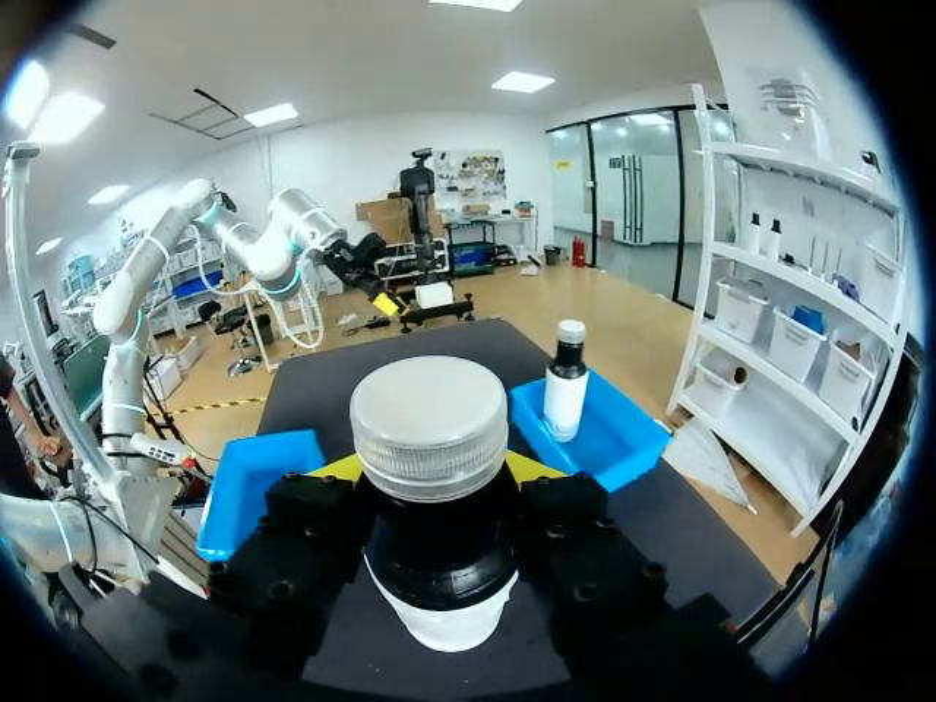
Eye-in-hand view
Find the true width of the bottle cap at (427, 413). 1.7 inches
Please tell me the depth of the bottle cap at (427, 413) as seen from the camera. 3.1 inches
